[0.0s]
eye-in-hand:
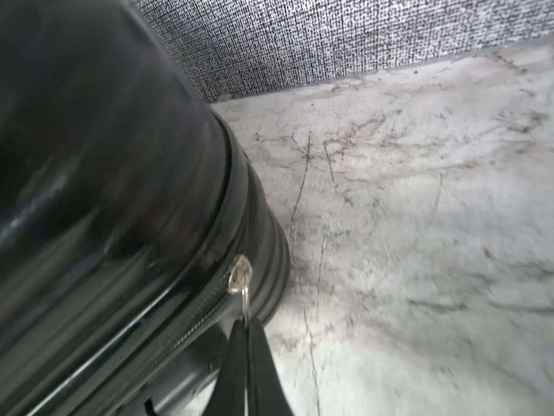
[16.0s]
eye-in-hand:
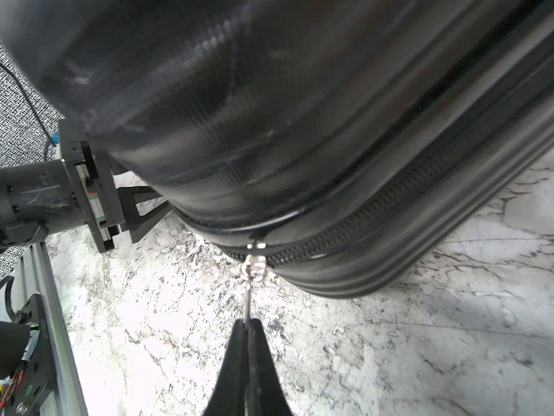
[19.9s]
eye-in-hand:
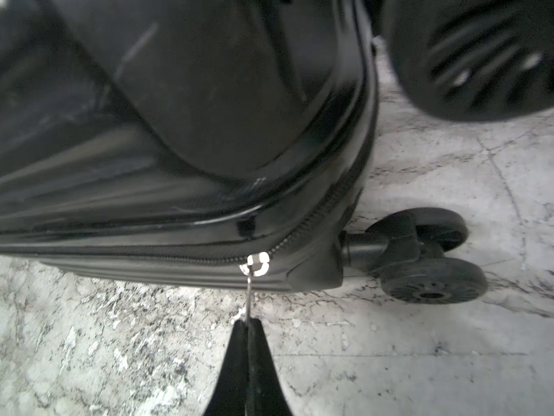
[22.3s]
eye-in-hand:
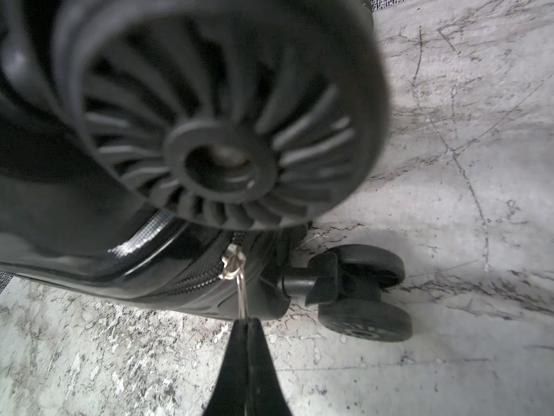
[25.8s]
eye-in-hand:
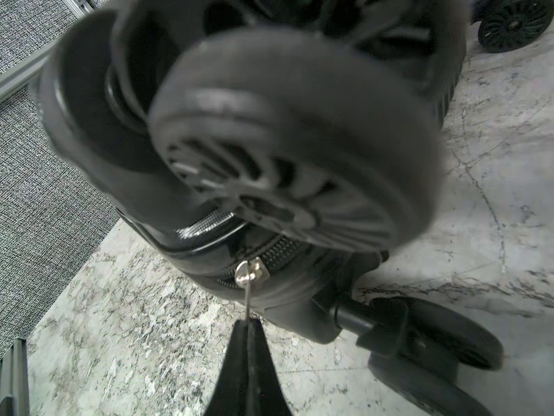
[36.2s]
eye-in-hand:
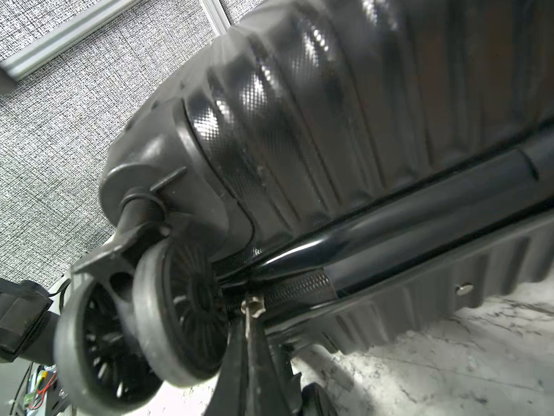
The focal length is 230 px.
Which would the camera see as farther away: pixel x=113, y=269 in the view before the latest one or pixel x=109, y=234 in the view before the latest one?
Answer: pixel x=109, y=234 in the view before the latest one
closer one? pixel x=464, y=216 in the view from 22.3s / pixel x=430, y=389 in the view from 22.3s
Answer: pixel x=430, y=389 in the view from 22.3s
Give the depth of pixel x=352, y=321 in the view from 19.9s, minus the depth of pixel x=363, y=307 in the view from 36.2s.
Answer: 2.1 inches
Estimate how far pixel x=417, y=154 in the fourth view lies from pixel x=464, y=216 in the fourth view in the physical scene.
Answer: 2.5 inches
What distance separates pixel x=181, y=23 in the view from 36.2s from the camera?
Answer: 24.9 inches
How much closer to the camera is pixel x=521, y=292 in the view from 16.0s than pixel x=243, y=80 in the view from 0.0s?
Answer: 7.4 inches
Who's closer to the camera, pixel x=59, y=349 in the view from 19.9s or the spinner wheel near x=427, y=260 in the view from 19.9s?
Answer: the spinner wheel near x=427, y=260 in the view from 19.9s
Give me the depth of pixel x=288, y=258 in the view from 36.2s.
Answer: 4.6 inches
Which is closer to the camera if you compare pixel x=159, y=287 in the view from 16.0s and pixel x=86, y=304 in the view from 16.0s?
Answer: pixel x=159, y=287 in the view from 16.0s
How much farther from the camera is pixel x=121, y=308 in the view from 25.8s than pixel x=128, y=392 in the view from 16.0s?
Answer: 6.1 inches
